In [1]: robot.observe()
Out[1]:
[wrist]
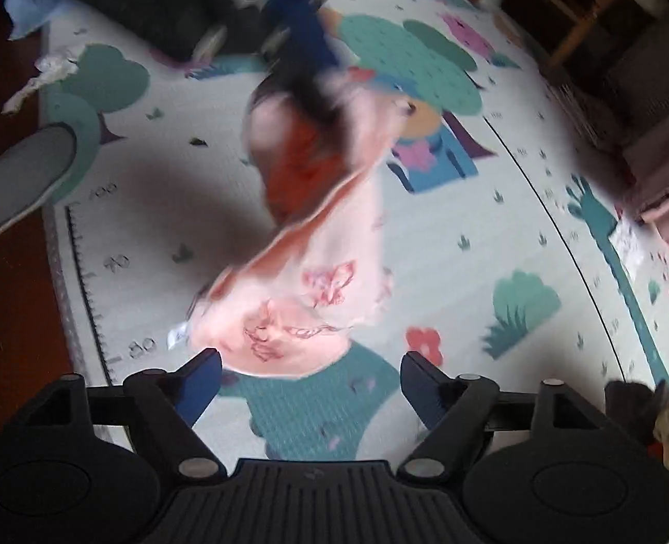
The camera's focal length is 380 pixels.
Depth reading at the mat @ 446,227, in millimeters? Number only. 550
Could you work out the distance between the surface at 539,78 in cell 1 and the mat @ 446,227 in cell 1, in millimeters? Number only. 791
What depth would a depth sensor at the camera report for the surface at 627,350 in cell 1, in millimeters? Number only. 613
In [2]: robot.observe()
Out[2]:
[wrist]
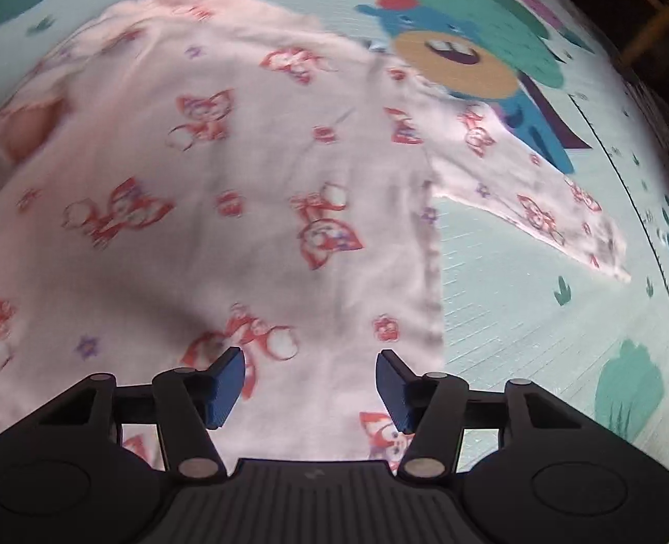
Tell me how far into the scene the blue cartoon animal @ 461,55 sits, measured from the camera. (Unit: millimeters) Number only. 347
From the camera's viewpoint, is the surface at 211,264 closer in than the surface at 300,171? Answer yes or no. yes
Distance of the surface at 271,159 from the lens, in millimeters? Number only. 220
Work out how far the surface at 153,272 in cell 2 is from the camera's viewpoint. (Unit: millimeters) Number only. 174
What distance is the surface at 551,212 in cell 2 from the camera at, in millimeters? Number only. 300
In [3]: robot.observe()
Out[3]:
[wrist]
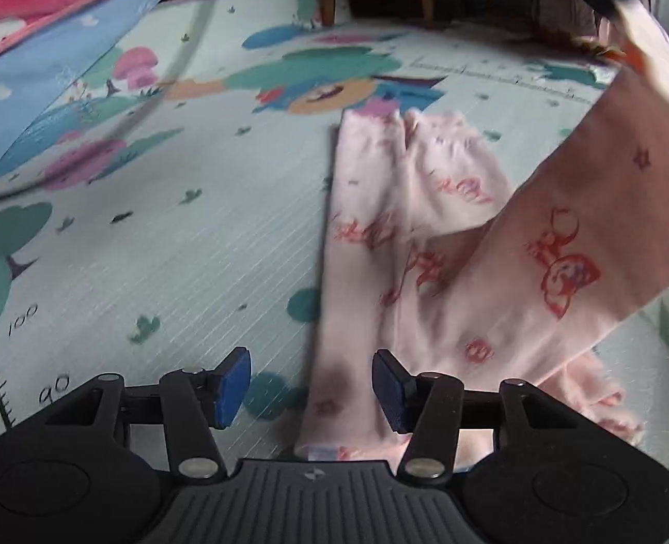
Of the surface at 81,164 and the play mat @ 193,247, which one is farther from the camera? surface at 81,164
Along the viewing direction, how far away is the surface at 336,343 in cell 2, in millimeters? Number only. 194
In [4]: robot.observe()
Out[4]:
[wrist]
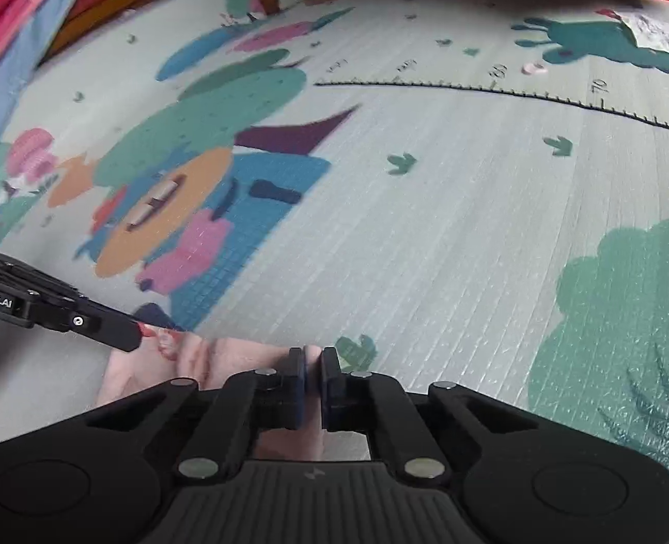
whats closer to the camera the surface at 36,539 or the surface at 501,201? surface at 36,539
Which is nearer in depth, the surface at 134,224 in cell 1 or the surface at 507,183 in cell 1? surface at 134,224 in cell 1
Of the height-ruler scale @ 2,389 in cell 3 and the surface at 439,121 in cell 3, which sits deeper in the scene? surface at 439,121 in cell 3
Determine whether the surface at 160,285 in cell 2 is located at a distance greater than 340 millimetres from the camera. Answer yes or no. no
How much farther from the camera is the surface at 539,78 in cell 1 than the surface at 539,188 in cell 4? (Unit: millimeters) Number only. 730
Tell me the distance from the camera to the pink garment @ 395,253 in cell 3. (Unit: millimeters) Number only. 256
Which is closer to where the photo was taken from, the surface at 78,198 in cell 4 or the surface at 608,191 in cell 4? surface at 608,191 in cell 4
